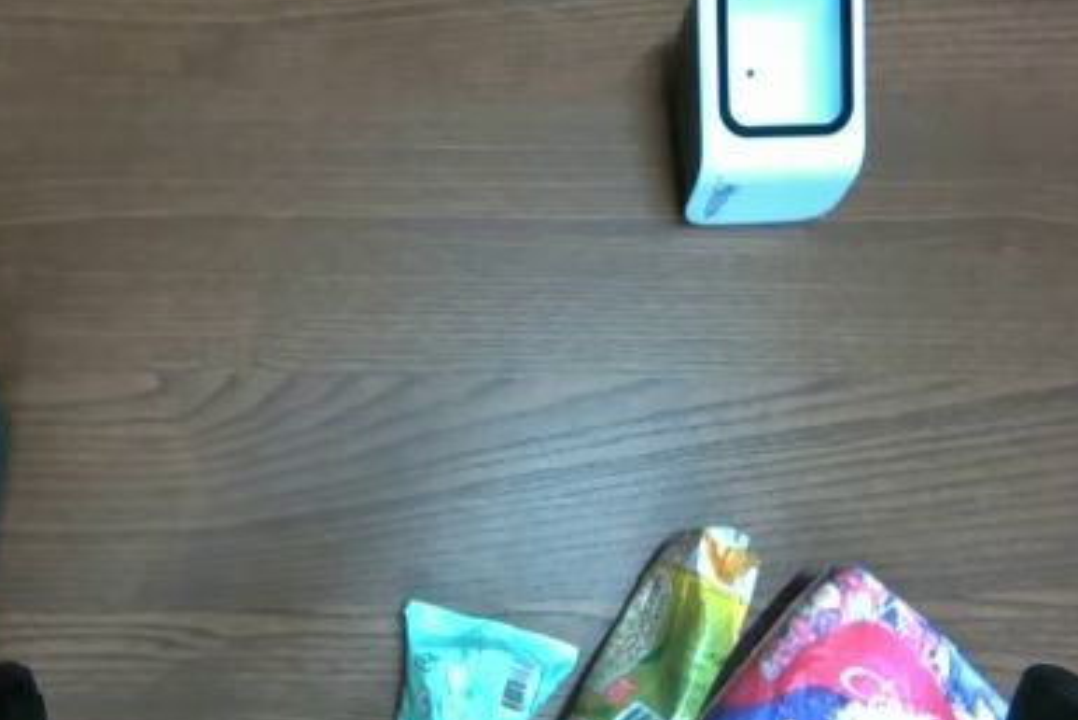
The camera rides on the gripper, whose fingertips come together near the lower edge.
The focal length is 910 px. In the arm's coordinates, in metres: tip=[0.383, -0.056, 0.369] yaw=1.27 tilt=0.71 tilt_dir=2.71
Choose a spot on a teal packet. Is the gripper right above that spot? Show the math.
Teal packet: at (488, 670)
Going straight down, the gripper lands at: (421, 642)
Error right in the image ≈ 0.032 m
Error up in the image ≈ -0.013 m
Image right, in the arm's axes = (cos(yaw), sin(yaw)) = (cos(1.27), sin(1.27)) = (0.296, 0.955)
Image up, in the arm's axes = (-sin(yaw), cos(yaw)) = (-0.955, 0.296)
Move = error right * image right + error up * image up = 0.032 * (0.296, 0.955) + (-0.013) * (-0.955, 0.296) = (0.022, 0.027) m
Goal = tip + move = (0.383, -0.056) + (0.022, 0.027) = (0.405, -0.029) m
Length of the move = sqrt(0.022^2 + 0.027^2) = 0.035 m
Lined up (within 0.02 m)? 0.035 >= 0.02, so no
